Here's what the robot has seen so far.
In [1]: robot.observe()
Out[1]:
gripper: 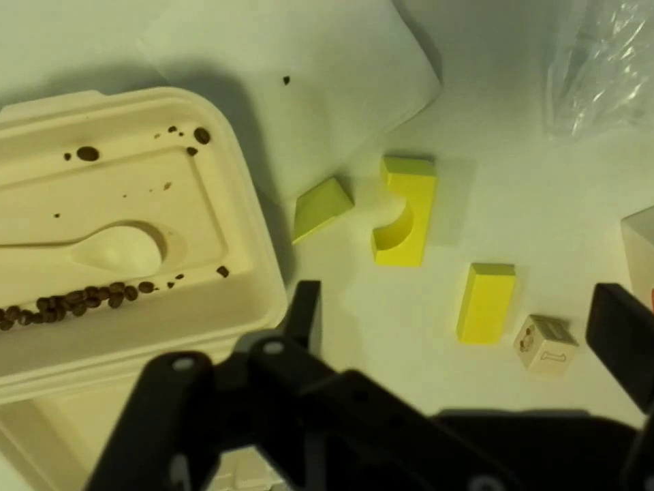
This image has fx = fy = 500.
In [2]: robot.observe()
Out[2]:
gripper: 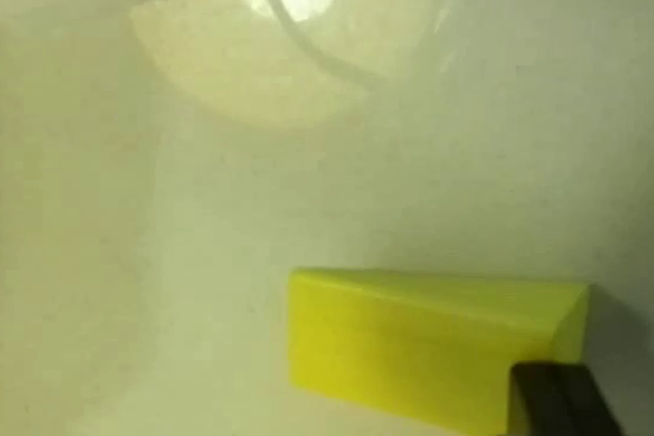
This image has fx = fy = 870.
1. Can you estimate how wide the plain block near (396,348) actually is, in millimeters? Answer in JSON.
{"result_mm": 32}
